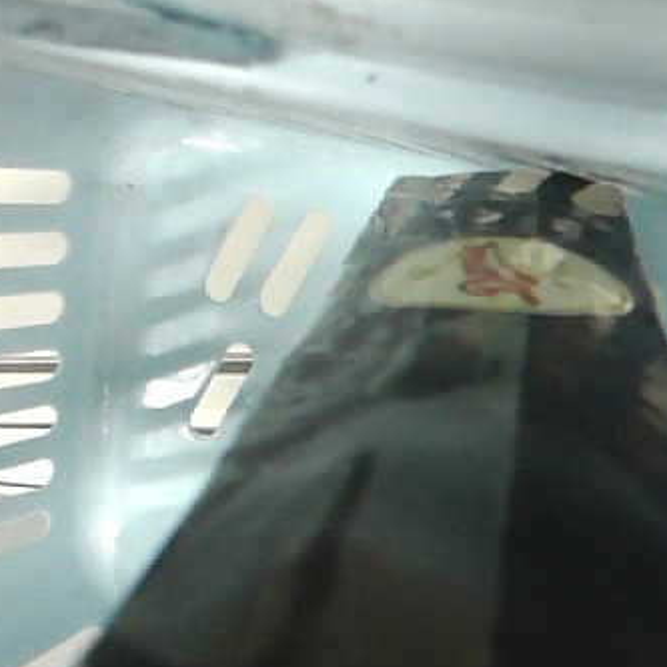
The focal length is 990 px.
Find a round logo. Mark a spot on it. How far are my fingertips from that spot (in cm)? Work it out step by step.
Where the fingertips would meet: pixel (468, 654), depth: about 12.0 cm
Round logo: pixel (495, 273), depth: about 11.8 cm
Ahead = object depth - fingertip depth = 11.8 - 12.0 = -0.2 cm
Right of the fingertips: about 0.3 cm
Down from the fingertips: about -4.6 cm
Distance = sqrt(ahead^2 + right^2 + down^2) = sqrt((-0.2)^2 + 0.3^2 + (-4.6)^2) = 4.6 cm
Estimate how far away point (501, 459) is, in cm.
7.9
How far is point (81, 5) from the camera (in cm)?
8.6
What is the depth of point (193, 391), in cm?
27.7
